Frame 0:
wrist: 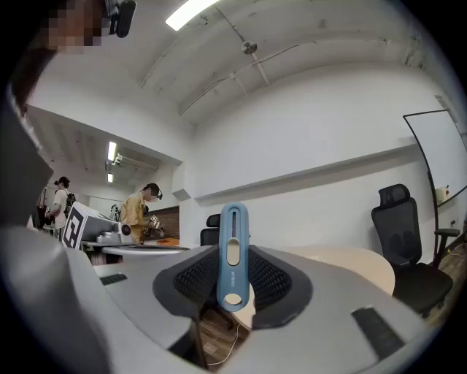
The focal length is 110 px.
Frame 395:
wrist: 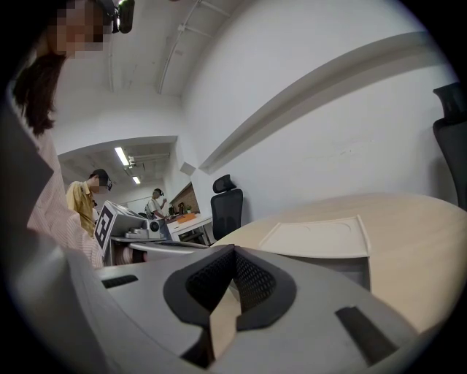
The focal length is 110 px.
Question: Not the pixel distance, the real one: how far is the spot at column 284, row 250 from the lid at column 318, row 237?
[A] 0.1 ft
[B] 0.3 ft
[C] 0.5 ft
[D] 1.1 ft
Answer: B

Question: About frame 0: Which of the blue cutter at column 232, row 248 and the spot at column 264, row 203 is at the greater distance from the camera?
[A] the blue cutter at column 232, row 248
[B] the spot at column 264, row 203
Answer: B

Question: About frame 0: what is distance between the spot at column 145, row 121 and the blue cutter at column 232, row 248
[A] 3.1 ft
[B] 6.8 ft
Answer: B

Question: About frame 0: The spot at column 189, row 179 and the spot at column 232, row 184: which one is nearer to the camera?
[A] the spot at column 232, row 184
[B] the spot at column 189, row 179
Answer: A

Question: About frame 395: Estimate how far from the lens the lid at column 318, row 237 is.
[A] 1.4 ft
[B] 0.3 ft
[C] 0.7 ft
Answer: C

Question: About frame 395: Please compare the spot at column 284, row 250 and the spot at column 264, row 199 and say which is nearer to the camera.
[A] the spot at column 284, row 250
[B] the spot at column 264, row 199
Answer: A

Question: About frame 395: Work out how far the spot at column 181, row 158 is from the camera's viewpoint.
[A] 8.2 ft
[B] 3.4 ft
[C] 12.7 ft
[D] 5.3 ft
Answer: D

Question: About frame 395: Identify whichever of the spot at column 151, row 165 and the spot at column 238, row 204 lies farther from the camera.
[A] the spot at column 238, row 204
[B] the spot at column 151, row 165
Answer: B

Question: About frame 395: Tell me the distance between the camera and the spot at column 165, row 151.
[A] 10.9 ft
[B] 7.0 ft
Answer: A

